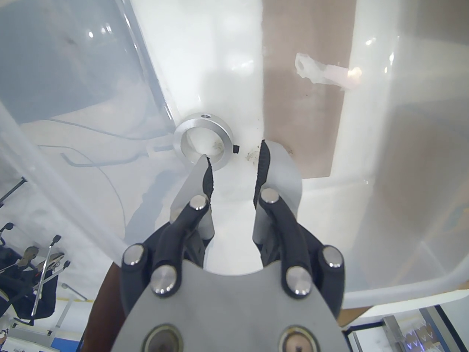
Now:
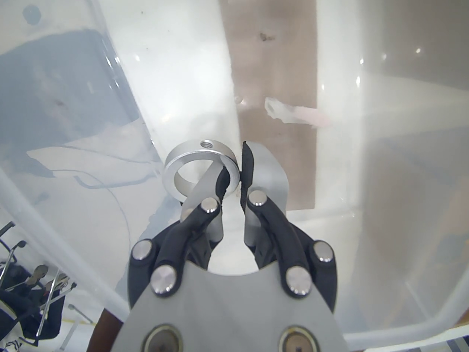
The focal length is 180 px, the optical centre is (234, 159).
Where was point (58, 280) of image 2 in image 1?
[49, 261]
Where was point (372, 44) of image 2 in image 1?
[410, 3]
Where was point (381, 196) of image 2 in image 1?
[402, 161]
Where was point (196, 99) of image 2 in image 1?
[219, 53]
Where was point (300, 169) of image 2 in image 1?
[321, 135]
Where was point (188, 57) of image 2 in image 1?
[214, 1]
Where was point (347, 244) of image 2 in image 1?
[355, 211]
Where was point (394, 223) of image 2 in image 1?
[414, 186]
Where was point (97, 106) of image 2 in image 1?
[108, 54]
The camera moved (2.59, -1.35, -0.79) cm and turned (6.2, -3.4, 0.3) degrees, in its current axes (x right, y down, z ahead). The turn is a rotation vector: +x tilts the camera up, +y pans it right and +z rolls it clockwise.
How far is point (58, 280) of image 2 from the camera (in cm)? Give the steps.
In image 1: (49, 261)
Lens distortion: too large to triangulate
Depth by eye ≈ 150.5 cm
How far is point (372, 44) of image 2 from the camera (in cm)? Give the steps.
In image 1: (410, 3)
Lens distortion: too large to triangulate
Depth by eye ≈ 10.6 cm
